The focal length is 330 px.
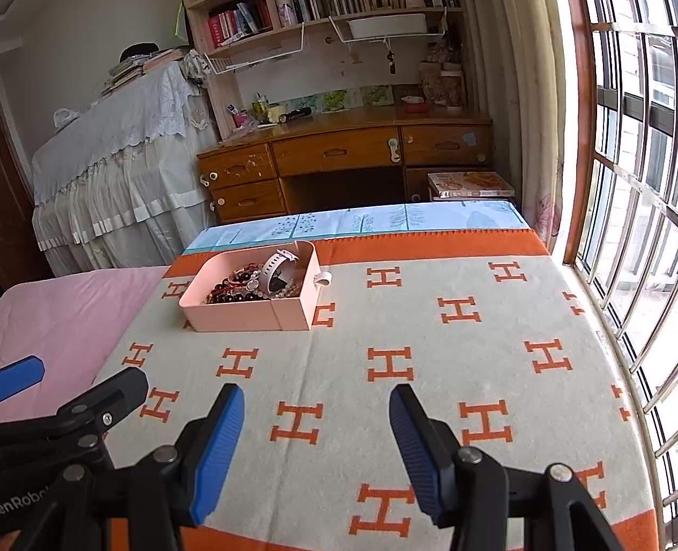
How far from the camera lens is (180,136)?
4.168 ft

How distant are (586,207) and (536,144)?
1.074ft

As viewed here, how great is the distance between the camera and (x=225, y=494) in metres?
0.223

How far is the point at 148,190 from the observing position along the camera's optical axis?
1.266 meters

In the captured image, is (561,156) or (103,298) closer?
(561,156)

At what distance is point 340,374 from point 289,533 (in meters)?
0.164

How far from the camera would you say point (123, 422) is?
0.295 metres

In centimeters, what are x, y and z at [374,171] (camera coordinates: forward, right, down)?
(151.9, 17.3, -50.0)

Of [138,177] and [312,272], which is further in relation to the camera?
[138,177]

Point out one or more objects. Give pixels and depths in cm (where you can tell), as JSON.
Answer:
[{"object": "pink bedsheet", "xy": [64, 305], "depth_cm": 81.8}, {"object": "pink jewelry box", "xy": [244, 313], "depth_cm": 37.7}, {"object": "light pink watch", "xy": [277, 268]}, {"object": "barred window", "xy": [663, 203]}, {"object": "H-patterned blanket", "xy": [400, 364], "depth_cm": 31.6}]

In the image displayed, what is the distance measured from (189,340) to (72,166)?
1.817m

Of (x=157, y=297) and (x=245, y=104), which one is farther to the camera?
(x=245, y=104)

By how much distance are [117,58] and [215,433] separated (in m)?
2.116

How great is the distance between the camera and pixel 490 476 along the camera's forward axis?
64 millimetres

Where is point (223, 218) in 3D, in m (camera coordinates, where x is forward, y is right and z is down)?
(1.422, -0.522, -0.266)

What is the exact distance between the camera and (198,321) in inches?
15.60

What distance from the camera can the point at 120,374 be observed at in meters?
0.116

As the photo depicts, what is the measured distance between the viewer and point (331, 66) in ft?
4.625
